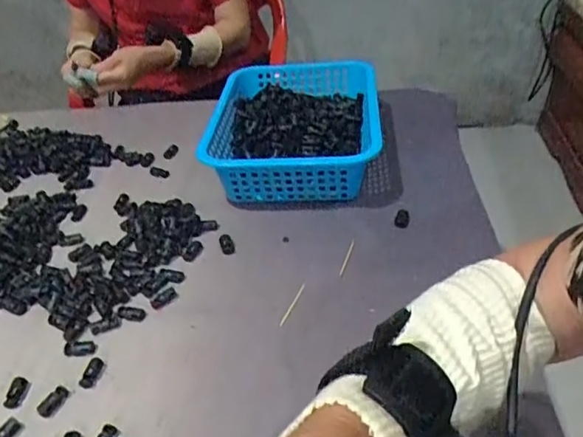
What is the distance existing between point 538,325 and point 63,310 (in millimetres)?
457

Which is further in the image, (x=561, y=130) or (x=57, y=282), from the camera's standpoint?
(x=561, y=130)

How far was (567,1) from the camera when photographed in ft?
4.707

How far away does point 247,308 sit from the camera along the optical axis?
1.831 feet

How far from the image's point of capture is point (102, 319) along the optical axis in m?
0.551

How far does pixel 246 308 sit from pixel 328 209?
19.0cm

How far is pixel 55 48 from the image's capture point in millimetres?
1673

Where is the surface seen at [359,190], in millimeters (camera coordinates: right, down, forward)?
(83, -34, 673)

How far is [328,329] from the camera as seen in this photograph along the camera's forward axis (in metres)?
0.530

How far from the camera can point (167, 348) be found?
1.710 feet

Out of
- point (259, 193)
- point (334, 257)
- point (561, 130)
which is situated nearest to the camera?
point (334, 257)

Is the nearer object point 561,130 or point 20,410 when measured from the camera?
point 20,410

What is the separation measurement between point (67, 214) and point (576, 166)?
7.129 ft

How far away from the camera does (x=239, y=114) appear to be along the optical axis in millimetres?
768

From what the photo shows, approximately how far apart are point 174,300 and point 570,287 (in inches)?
15.77

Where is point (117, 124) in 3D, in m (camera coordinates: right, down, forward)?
(-0.297, -0.161, 0.934)

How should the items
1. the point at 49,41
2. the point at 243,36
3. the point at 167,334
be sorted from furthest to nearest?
the point at 49,41 > the point at 243,36 > the point at 167,334

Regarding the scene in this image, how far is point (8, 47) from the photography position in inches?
67.53

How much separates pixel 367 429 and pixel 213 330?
351 millimetres

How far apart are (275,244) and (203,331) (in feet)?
0.464

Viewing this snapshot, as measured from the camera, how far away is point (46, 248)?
2.124 ft

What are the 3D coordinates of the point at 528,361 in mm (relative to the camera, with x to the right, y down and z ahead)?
(125, 75, 288)

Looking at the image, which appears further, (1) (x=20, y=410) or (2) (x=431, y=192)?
(2) (x=431, y=192)
